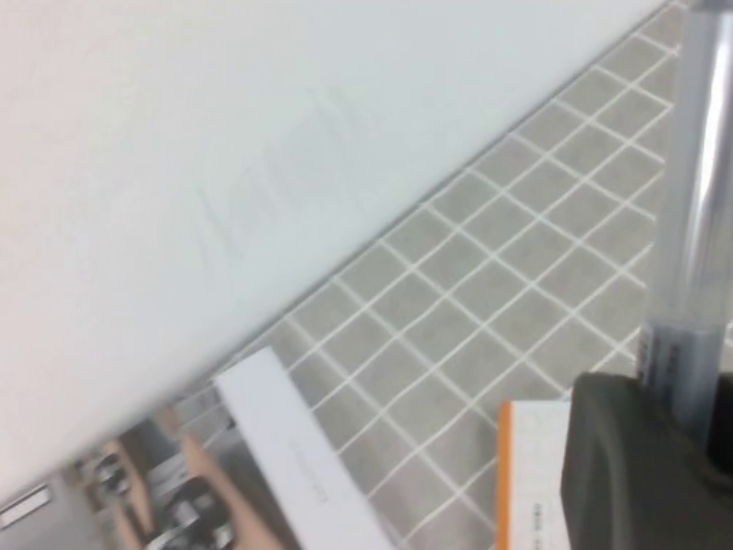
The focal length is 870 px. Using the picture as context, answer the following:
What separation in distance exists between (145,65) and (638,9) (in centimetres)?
44.8

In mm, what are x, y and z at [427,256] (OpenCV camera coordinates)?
(47, -14, 667)

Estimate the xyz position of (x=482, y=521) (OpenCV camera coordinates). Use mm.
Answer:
(70, 149, 536)

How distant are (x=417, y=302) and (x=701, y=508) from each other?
1.846 feet

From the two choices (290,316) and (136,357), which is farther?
(290,316)

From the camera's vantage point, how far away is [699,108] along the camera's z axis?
10.2cm

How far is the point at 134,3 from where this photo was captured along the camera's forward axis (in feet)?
1.447

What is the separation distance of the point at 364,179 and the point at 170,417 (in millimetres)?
221

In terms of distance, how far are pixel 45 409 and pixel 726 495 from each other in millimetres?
557

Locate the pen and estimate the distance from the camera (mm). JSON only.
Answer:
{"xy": [712, 175], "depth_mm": 104}

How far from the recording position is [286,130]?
0.563m

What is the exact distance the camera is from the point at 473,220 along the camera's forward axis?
0.676m

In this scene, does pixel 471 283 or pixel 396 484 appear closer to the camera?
pixel 396 484

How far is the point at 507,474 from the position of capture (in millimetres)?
538

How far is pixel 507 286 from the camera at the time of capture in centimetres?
63.2

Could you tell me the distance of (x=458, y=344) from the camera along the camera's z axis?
614 millimetres

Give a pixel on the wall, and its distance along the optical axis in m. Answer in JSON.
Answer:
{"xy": [170, 74], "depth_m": 0.481}

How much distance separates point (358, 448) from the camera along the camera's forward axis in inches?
23.00

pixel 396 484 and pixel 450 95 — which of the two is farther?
pixel 450 95
